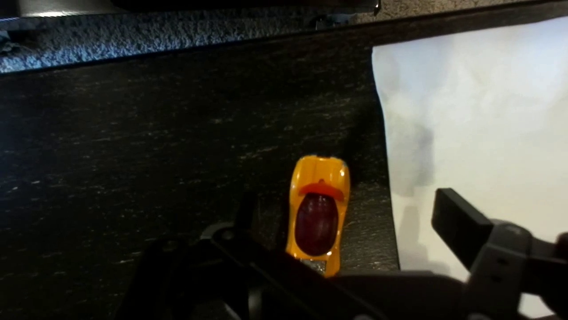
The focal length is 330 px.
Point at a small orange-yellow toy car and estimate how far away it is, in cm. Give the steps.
Position in the image: (344, 178)
Edges: (310, 260), (324, 157)
Apparent span = √((324 - 310)² + (260 - 157)²) = 104 px
Actual span ≈ 5.4 cm
Distance = focal length × actual span / apparent span = 330 × 5.4 / 104 = 17.1 cm
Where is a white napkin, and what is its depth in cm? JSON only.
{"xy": [457, 102], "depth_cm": 18.0}
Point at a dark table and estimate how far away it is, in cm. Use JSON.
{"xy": [133, 156], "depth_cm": 17.8}
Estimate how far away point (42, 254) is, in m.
0.181
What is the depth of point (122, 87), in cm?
17.4
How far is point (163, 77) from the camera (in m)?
0.175
